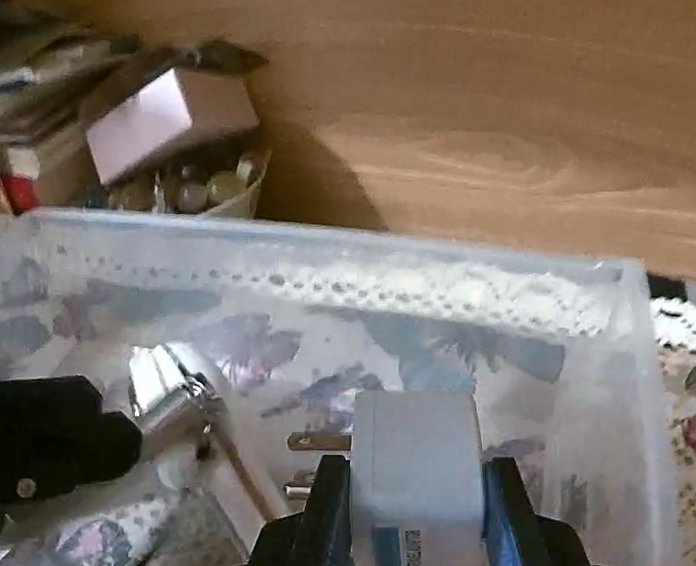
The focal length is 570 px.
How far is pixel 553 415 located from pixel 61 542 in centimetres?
19.5

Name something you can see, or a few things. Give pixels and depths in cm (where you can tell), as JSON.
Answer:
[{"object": "clear plastic bin", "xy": [612, 290]}, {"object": "wooden back wall", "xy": [612, 97], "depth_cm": 25.5}, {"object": "white plug adapter", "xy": [420, 474], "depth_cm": 11.1}]

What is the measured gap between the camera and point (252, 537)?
142 millimetres

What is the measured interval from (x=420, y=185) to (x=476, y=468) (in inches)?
9.16

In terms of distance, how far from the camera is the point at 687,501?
0.164 m

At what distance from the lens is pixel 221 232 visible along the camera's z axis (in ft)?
0.663

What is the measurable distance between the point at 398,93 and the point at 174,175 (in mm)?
127

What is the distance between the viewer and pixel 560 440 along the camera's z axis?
19.7 cm

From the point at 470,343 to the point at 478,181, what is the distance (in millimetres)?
109

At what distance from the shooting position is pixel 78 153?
292 mm

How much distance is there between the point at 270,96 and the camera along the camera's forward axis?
0.323m

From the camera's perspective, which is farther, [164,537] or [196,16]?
[196,16]

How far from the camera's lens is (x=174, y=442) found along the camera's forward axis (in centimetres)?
16.2

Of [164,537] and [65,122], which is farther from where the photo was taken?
[65,122]

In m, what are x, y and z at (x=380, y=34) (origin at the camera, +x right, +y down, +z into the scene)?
(0.014, -0.132, 0.281)

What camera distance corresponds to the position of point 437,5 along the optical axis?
0.860 ft

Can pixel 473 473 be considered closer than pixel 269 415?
Yes

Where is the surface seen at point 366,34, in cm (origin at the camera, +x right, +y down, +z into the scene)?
(0.7, -13.3, 28.3)
